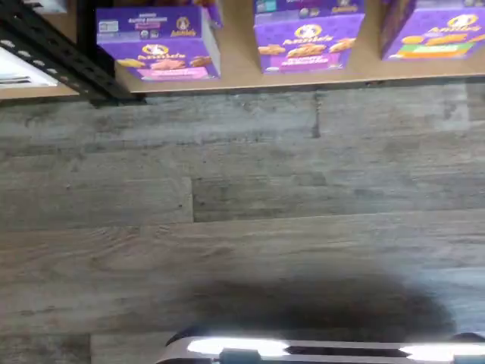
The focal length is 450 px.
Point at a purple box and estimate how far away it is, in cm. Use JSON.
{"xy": [162, 43], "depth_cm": 59.9}
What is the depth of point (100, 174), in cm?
86.5
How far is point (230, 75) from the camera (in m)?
0.79
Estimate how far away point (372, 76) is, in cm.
76.7
